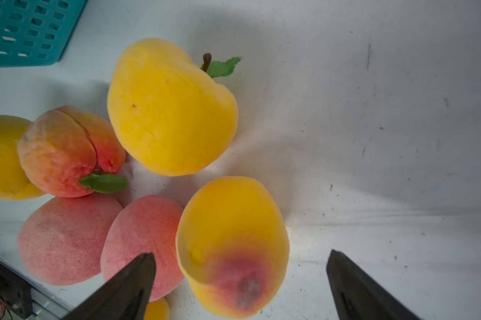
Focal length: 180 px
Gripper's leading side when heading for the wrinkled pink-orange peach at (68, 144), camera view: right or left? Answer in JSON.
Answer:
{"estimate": "left"}
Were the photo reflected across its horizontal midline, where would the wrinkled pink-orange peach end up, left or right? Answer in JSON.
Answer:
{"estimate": "left"}
